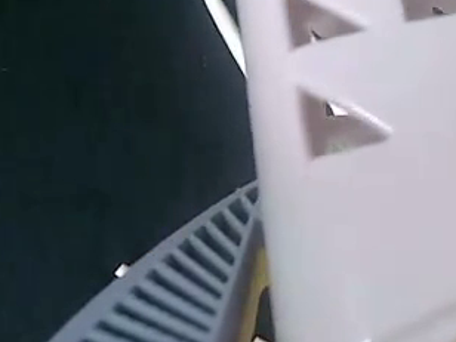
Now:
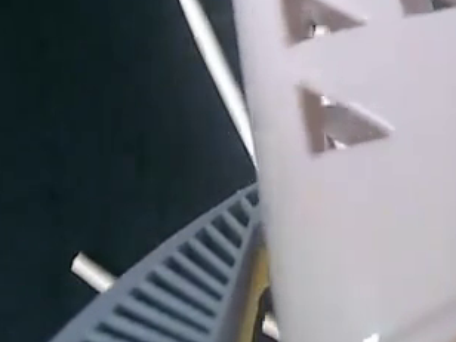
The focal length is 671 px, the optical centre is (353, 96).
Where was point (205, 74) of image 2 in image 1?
[232, 71]
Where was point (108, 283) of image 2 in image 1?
hidden
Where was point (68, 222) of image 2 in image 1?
[109, 236]
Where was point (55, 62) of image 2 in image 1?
[86, 74]
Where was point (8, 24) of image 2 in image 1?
[38, 40]
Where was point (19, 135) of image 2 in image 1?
[56, 151]
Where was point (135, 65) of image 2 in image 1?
[163, 69]
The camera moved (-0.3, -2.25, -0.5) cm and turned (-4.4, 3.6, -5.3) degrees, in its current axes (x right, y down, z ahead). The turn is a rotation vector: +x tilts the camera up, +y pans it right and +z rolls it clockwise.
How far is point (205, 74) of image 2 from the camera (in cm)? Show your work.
In image 1: (232, 71)
Lens distortion: small
Corrected for the turn = (232, 71) rotated by (4.4, -3.6, 5.3) degrees = (192, 5)
Parallax in y = 5 - 74 = -69 px
Pixels from centre = 5 - 96 = -91 px
Depth = (focal length * move down - pixels from centre * move ahead) / parallax = (671 * (-2.25) - (-91) * (-0.5)) / (-69) = (-1509.75 - 45.5) / (-69) = -1555.25 / (-69) = 22.5 cm
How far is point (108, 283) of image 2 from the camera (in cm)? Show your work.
In image 1: hidden, so can't triangulate
Depth ~ 24.5 cm
